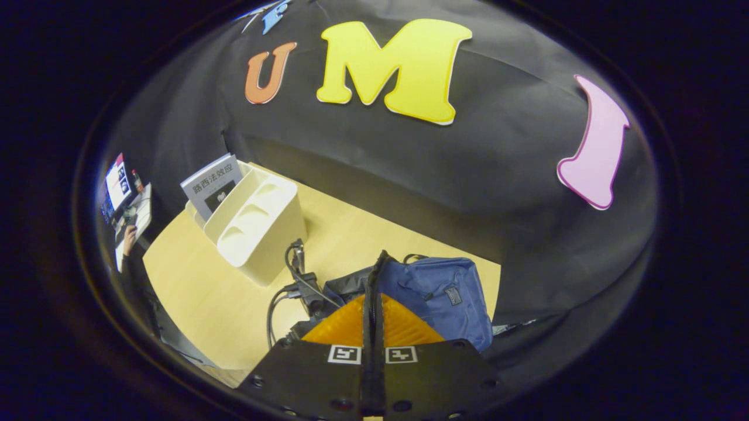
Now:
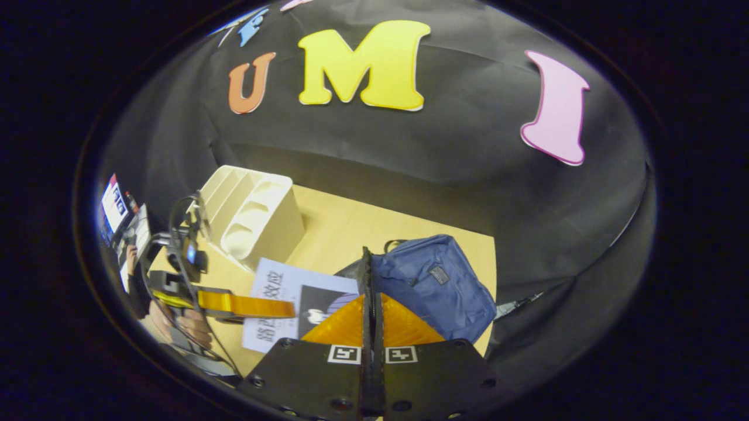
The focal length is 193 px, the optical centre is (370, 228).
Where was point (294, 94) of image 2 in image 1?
[312, 89]
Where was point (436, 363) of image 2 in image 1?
on the gripper
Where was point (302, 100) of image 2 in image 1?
[319, 97]
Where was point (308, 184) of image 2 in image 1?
[316, 186]
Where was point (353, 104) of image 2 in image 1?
[374, 108]
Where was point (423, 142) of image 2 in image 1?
[447, 161]
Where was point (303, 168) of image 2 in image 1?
[313, 169]
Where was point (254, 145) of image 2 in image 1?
[266, 139]
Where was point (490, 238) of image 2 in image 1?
[498, 266]
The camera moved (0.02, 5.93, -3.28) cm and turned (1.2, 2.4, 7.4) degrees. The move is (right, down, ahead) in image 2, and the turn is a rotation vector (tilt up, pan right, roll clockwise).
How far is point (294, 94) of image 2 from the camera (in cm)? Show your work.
Same point in image 1: (312, 89)
Lens distortion: too large to triangulate
Depth by eye ≈ 40.1 cm
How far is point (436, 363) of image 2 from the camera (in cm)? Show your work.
Same point in image 1: it moves with the camera, so can't triangulate
Depth by eye ≈ 5.6 cm
